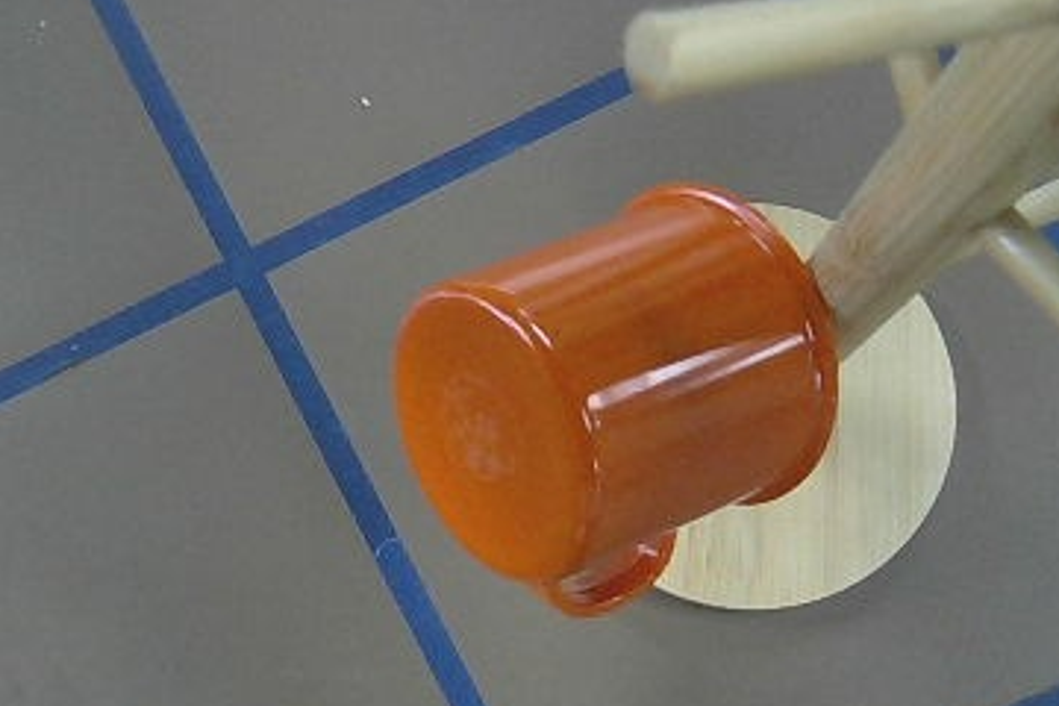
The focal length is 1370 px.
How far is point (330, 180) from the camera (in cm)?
45.2
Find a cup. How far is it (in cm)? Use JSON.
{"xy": [628, 380], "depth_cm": 26.6}
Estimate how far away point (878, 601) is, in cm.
42.7
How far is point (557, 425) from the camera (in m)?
0.263
